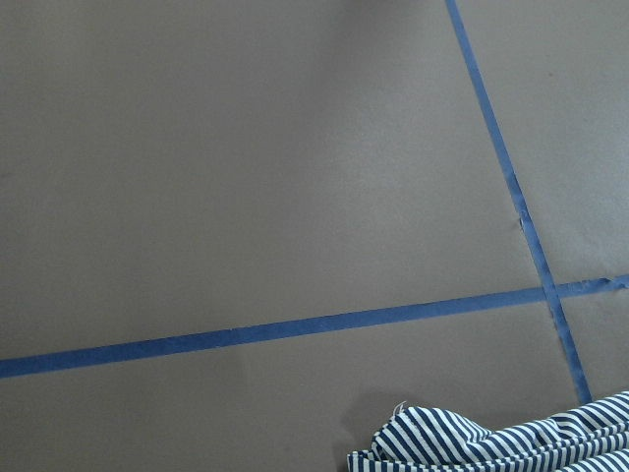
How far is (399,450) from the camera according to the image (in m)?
0.254

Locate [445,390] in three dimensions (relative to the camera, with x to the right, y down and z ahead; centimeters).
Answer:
(8.2, 9.6, 28.8)

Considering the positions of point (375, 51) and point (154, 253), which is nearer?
point (154, 253)

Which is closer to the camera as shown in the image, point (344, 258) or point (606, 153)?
point (344, 258)

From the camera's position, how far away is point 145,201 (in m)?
0.300

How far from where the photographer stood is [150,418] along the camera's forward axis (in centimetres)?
25.5

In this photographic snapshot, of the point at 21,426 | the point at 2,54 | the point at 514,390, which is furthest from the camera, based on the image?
the point at 2,54

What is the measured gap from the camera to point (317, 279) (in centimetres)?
29.9

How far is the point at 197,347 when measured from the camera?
0.273 meters

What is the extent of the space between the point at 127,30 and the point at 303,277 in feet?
0.756

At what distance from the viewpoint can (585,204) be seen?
0.357 metres

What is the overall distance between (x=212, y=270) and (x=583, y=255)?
0.269 m

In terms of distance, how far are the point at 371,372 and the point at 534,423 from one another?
10.1 cm

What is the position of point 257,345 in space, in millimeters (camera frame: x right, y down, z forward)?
(-35, 65, 278)

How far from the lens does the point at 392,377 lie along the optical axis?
0.935ft

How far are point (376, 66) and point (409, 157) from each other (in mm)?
86

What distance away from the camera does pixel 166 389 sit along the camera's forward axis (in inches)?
10.30

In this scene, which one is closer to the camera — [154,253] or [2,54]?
[154,253]

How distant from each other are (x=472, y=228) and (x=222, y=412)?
0.210 metres

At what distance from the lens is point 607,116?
394mm

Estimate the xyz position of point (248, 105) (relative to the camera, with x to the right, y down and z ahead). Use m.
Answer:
(-0.049, -0.098, 0.338)

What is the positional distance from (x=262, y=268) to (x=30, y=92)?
20.2cm

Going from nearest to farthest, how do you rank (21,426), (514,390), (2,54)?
(21,426) → (514,390) → (2,54)
